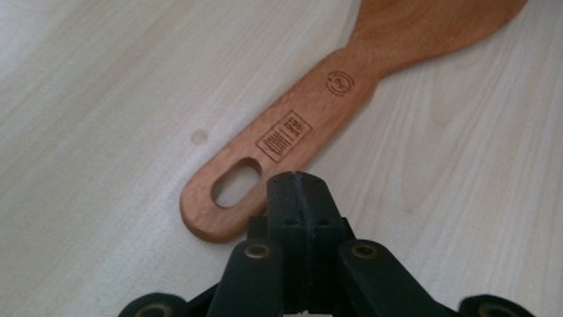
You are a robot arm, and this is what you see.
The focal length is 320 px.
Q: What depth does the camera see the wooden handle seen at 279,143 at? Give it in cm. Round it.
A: Roughly 12 cm.
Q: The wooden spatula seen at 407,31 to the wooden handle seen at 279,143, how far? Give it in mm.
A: Roughly 87 mm.
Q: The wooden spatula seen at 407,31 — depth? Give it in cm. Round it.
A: Roughly 15 cm.
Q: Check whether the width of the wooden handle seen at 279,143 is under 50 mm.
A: Yes.
